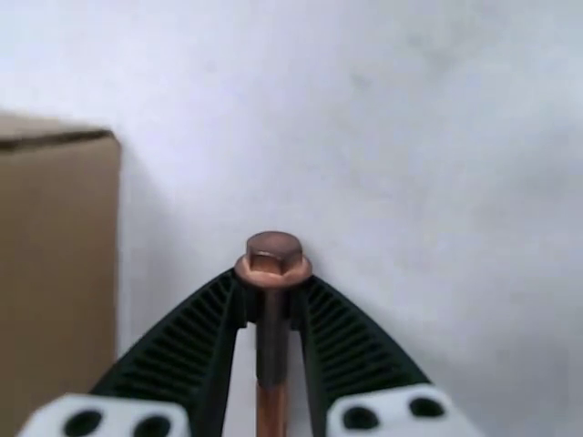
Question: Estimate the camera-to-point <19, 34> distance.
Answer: 12.3 centimeters

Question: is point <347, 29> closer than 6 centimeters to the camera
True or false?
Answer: false

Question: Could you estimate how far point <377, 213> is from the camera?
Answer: 11.5 centimeters

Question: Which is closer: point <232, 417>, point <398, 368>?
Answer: point <398, 368>

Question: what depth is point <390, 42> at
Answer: 10.3 centimeters

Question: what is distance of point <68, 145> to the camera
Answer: 10.6 centimeters

